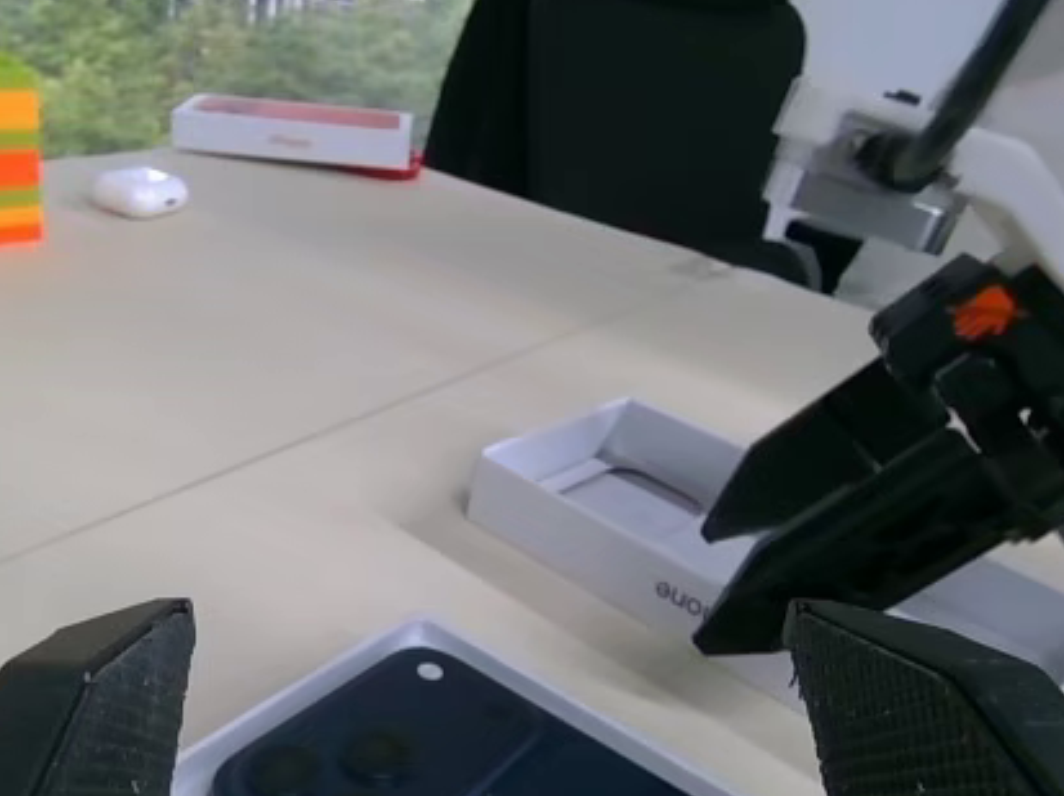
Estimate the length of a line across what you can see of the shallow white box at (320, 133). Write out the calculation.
True size: about 16.5 cm
Edges: (173, 120), (411, 142)
Size in pixels = sqrt((411 - 173)^2 + (142 - 120)^2) = 239 px
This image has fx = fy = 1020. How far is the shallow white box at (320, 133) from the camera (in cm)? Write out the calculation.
Depth = focal length * true size / size in pixels = 1020 * 16.5 / 239 = 70.4 cm
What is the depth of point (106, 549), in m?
0.280
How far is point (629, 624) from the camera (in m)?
0.293
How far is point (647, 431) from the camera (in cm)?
37.1
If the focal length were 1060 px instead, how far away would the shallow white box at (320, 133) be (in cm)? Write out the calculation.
Depth = focal length * true size / size in pixels = 1060 * 16.5 / 239 = 73.2 cm
